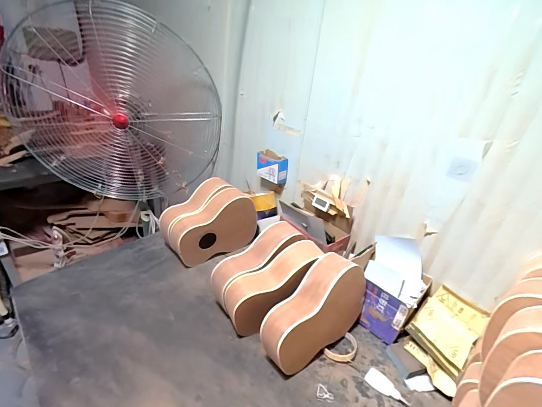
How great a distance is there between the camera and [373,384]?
2.016 ft

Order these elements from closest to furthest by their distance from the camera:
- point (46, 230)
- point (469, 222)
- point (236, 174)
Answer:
1. point (469, 222)
2. point (236, 174)
3. point (46, 230)

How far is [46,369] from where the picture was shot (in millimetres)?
578

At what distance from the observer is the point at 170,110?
113.5cm

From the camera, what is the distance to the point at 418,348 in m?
0.667

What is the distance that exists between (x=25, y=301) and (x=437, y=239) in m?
1.019

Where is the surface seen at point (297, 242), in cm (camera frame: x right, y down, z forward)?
(6.6, 9.6, 70.1)

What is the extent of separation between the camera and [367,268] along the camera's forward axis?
0.824m

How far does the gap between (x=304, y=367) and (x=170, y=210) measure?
0.552 metres

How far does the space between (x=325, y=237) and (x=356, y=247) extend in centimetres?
12.0

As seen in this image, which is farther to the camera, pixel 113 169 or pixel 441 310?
pixel 113 169

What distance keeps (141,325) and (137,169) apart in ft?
2.548

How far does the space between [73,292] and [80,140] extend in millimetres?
1052

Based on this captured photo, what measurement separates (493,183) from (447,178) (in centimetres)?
8.9

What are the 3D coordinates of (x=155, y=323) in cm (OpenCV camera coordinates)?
(-28.0, 29.2, 69.5)

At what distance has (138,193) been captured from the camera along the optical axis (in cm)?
129.2

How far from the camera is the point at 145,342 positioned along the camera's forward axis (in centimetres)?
64.8

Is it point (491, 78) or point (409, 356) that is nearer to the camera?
point (491, 78)

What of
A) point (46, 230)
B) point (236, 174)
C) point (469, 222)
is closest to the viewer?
point (469, 222)

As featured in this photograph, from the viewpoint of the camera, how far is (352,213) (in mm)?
842

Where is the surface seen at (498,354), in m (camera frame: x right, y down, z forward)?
(0.317, 0.210, 0.395)

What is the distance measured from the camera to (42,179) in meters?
1.266

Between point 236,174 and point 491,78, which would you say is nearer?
point 491,78
